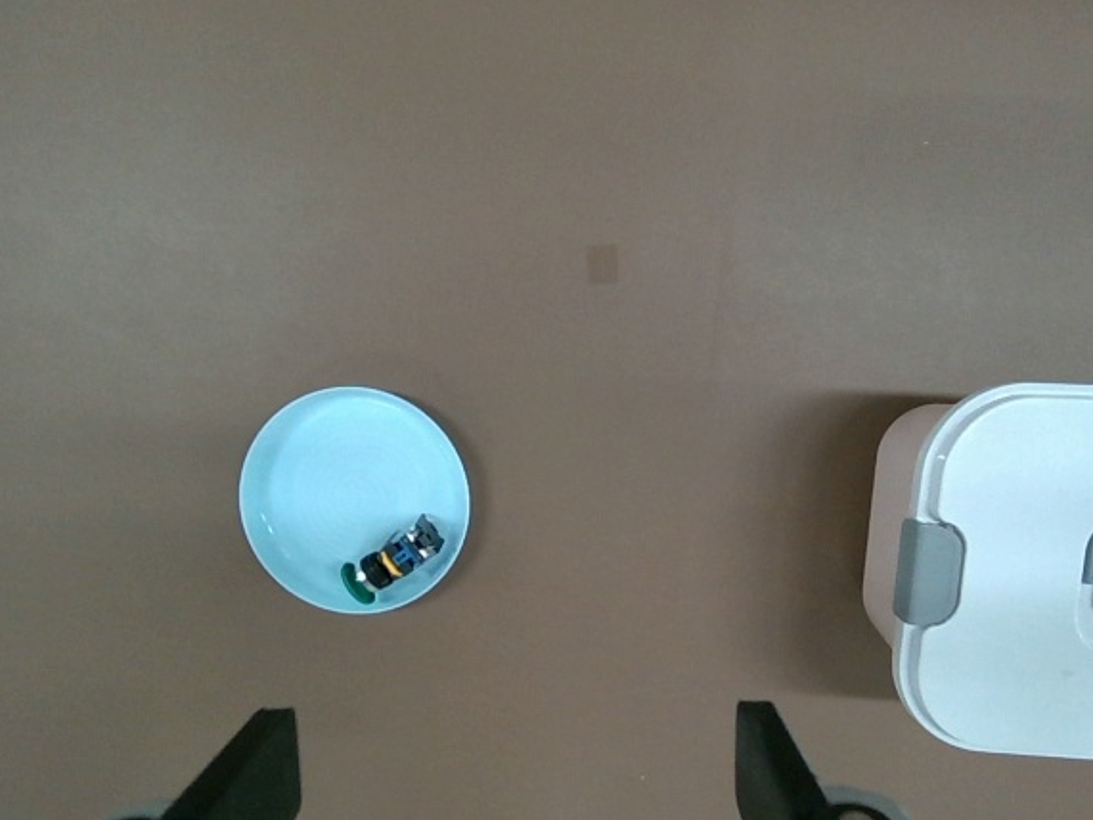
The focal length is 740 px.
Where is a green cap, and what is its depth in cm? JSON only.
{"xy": [391, 558], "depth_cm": 57.6}
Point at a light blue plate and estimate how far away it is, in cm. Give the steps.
Pixel: (314, 485)
Opposite edges: (240, 501), (469, 501)
Size in pixels = 469 − 240 = 229 px
True size ≈ 18.7 cm
Depth = focal length × true size / size in pixels = 740 × 18.7 / 229 = 60.4 cm
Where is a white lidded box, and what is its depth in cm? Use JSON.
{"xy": [1023, 546], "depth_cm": 45.1}
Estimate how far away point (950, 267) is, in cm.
58.0
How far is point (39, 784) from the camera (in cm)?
64.6
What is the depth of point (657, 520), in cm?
60.8
